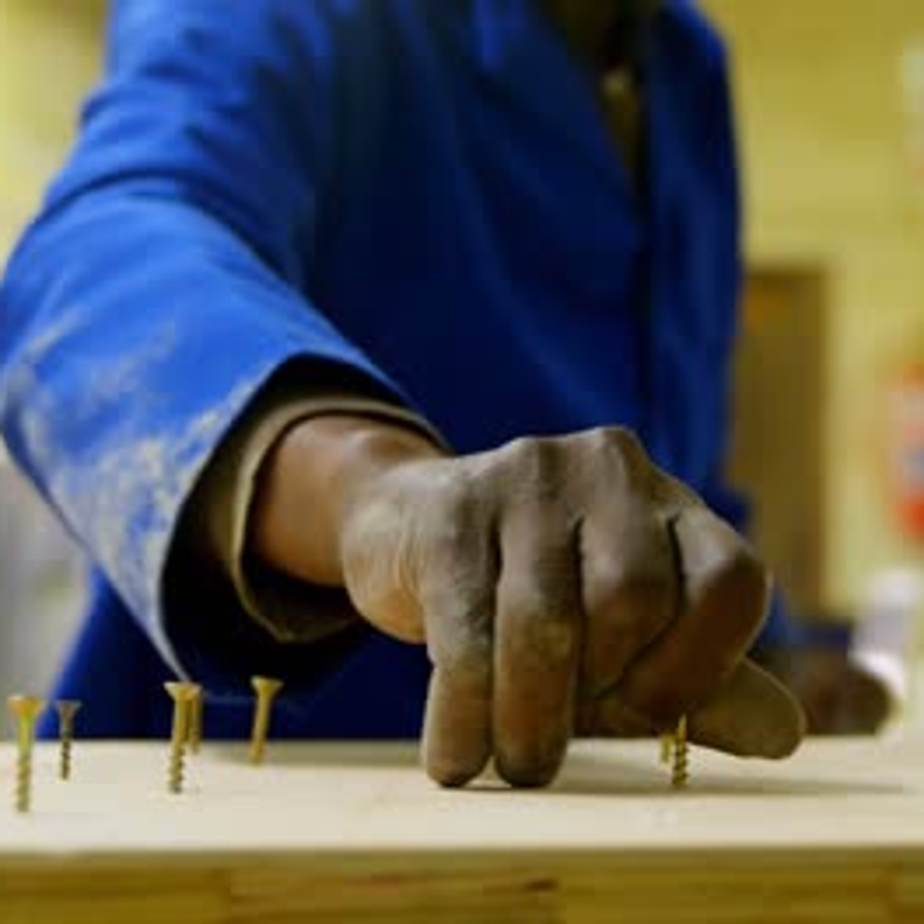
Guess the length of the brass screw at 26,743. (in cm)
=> 4.6
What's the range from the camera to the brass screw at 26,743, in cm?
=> 118.6
